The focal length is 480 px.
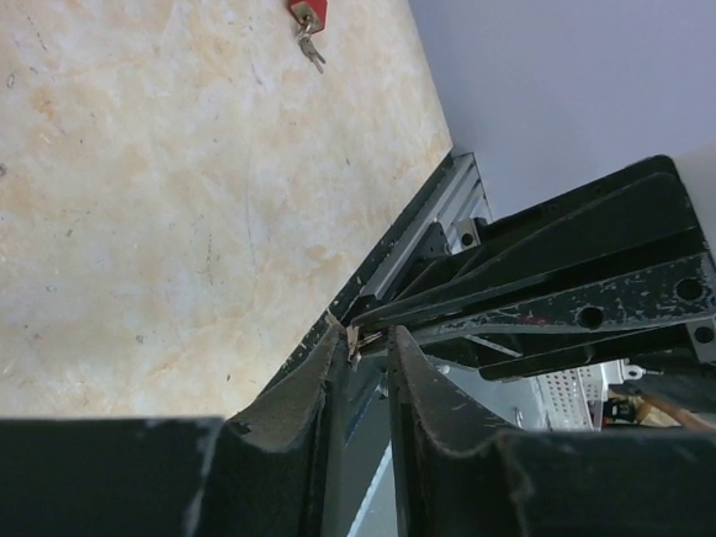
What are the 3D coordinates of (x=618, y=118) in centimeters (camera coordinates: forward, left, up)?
(63.7, -34.8, 20.1)

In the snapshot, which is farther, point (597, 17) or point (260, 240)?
point (597, 17)

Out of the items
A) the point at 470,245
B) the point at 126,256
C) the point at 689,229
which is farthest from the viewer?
the point at 126,256

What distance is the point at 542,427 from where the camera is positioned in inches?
35.59

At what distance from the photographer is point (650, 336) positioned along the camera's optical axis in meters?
0.19

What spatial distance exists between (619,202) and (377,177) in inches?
13.58

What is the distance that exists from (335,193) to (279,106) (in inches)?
3.54

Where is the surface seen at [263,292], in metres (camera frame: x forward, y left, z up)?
(0.341, 0.067, -0.017)

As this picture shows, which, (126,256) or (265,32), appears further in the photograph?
(265,32)

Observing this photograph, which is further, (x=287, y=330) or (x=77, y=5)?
(x=287, y=330)

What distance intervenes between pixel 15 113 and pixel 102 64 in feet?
0.19

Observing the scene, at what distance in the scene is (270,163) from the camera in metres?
0.36

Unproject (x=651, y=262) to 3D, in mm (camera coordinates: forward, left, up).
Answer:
(163, -101, 2)

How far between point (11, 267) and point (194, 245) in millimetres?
99

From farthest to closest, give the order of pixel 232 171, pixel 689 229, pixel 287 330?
1. pixel 287 330
2. pixel 232 171
3. pixel 689 229

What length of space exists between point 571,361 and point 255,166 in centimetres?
24.8

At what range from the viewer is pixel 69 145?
239mm

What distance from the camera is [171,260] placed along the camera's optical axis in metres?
0.28

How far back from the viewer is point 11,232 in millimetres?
213

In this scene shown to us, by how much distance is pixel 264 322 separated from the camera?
0.34m

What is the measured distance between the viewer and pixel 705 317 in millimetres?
156

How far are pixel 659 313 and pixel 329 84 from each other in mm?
360

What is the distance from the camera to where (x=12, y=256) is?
213 mm
